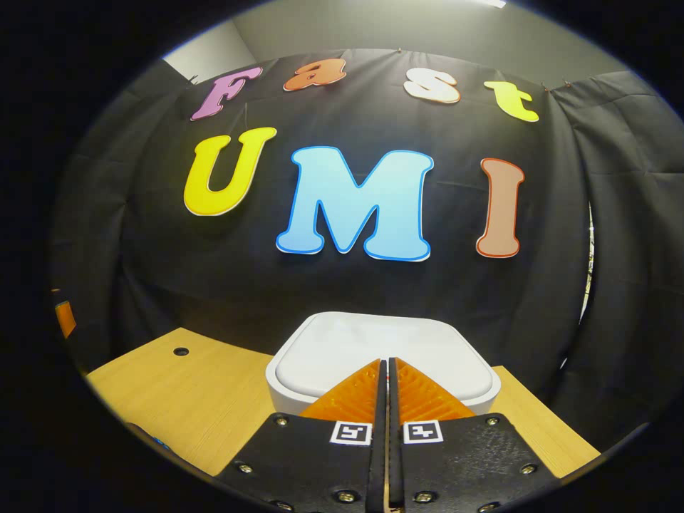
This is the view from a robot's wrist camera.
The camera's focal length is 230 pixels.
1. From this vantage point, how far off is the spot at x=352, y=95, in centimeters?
50.5 cm
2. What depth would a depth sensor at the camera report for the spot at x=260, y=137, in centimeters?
53.2 cm
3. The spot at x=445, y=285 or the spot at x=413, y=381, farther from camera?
the spot at x=445, y=285
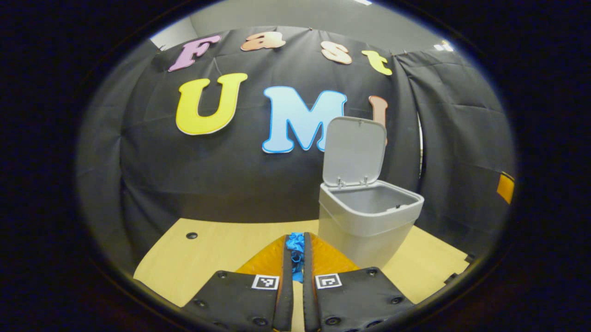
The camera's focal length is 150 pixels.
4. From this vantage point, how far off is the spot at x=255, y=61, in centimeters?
52.1 cm
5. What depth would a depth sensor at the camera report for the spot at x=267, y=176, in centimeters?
61.7 cm
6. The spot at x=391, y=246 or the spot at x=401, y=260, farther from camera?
the spot at x=401, y=260
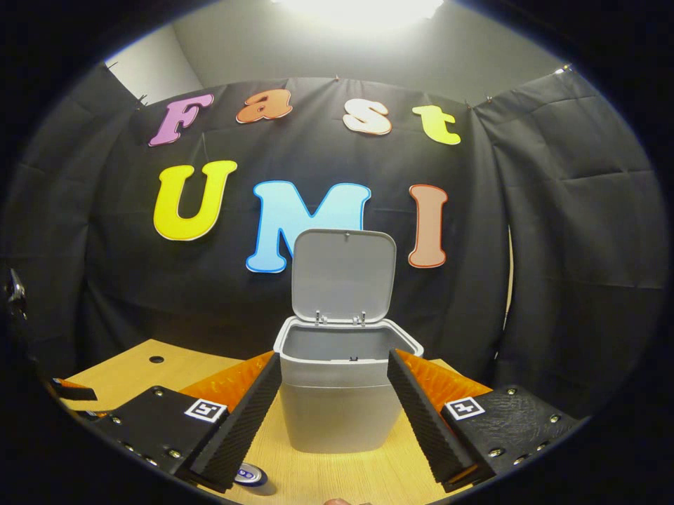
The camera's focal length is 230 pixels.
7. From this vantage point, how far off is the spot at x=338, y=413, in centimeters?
22.6 cm
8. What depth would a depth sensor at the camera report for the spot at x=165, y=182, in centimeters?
57.1 cm
